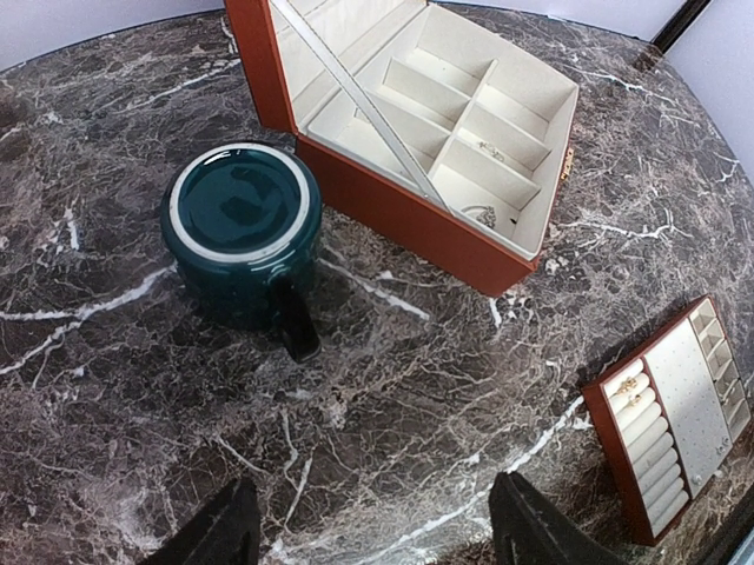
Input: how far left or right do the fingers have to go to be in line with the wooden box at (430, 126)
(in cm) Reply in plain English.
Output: The left/right displacement of the wooden box at (430, 126) relative to the tool tip is 4.5cm to the right.
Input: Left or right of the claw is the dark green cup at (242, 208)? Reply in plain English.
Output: Relative to the end effector, the dark green cup at (242, 208) falls on the left.
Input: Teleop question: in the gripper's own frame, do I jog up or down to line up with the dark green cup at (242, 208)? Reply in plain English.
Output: To aim directly at the dark green cup at (242, 208), the end effector must shift, in its own frame, up.
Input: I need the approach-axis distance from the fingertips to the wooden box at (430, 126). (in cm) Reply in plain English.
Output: Along where the gripper points, the separation between its tips and the wooden box at (430, 126) is 25.3cm.
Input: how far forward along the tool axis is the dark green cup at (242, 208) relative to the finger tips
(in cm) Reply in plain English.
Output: Projected onto the approach axis, the distance from the fingertips to the dark green cup at (242, 208) comes to 12.1cm.
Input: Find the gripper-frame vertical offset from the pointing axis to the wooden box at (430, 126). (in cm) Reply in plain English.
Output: In the tool frame, the vertical correction needed to align with the wooden box at (430, 126) is 7.9cm up.
